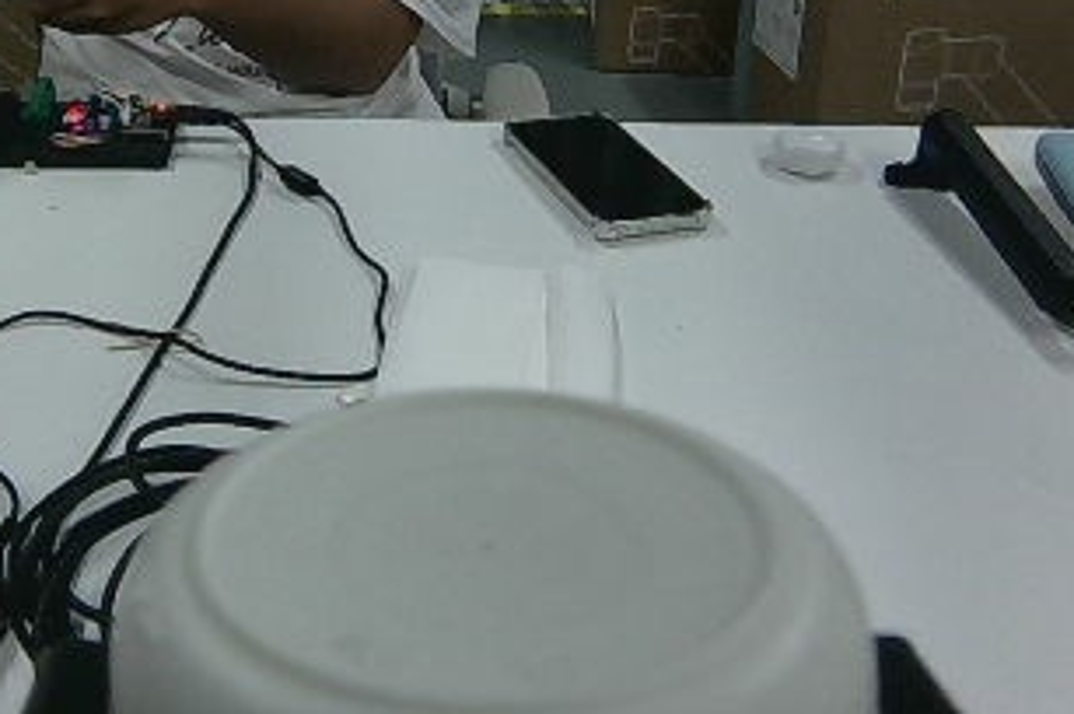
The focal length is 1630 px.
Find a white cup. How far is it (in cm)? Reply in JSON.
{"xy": [498, 673], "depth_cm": 11.0}
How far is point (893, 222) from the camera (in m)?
1.01
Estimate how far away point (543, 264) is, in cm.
95.4
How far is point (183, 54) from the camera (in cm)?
142.4
